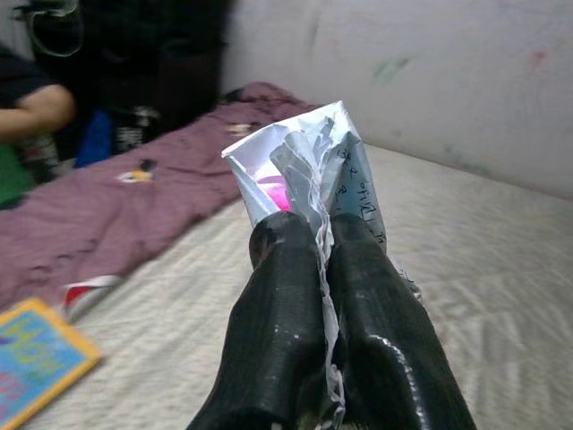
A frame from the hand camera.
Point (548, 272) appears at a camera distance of 818 millimeters.
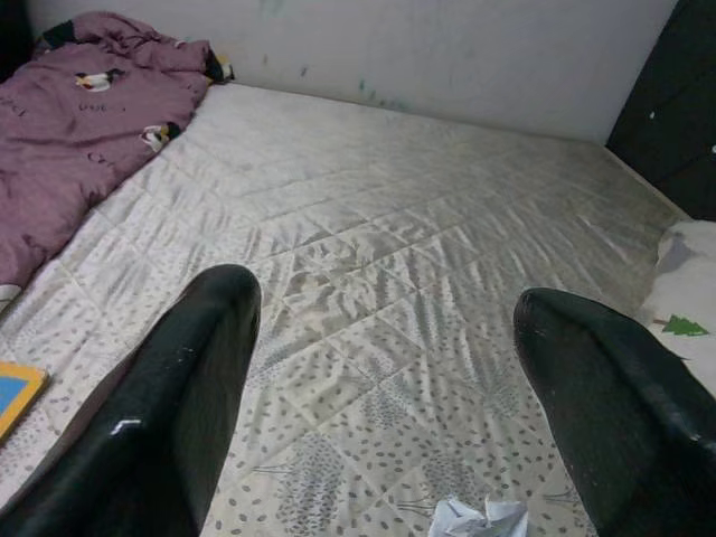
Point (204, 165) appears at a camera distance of 942 millimeters.
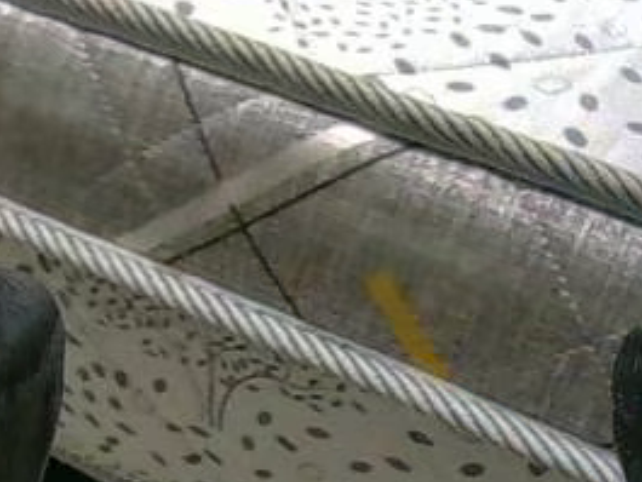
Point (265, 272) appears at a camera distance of 288 millimeters.
